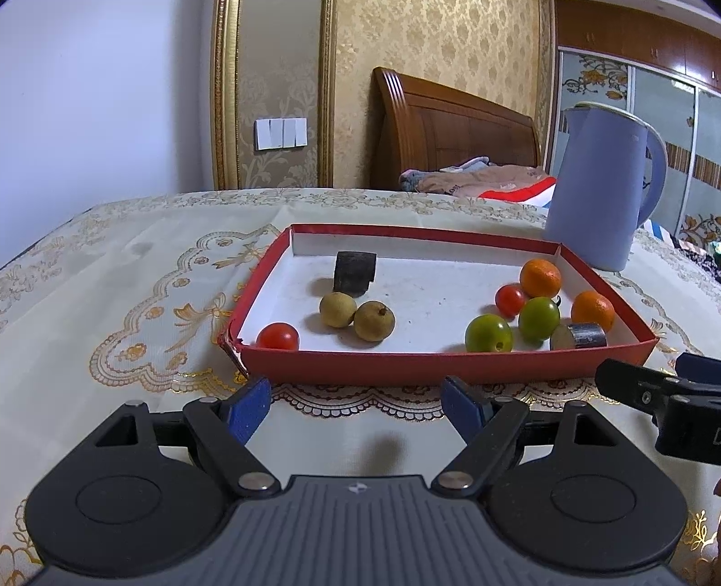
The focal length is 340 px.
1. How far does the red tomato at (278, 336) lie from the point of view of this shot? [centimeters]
20.1
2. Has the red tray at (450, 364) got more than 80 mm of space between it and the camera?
yes
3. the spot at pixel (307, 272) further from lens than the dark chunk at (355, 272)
yes
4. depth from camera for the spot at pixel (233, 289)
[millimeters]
278
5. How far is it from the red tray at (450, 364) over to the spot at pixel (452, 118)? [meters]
1.506
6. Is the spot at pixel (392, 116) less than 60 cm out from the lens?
no
